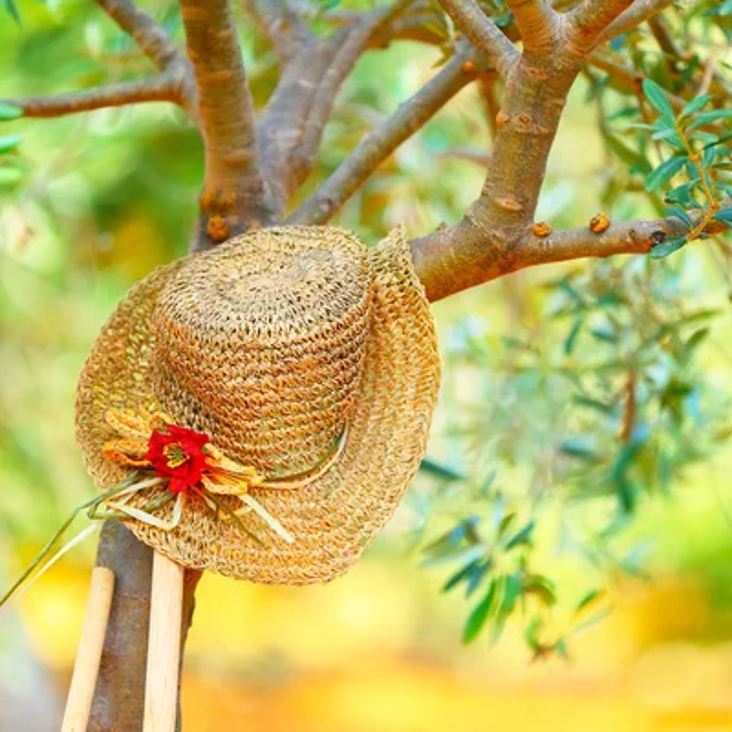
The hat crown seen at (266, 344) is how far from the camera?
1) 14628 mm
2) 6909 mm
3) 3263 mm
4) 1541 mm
4) 1541 mm
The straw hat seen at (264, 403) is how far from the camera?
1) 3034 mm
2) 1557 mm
2) 1557 mm
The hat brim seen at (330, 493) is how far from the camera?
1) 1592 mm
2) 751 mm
1) 1592 mm
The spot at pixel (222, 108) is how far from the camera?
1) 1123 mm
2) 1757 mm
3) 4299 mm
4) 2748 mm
2) 1757 mm
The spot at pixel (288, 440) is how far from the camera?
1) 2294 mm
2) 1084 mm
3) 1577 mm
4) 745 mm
3) 1577 mm
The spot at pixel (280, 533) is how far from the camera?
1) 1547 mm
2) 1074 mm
1) 1547 mm
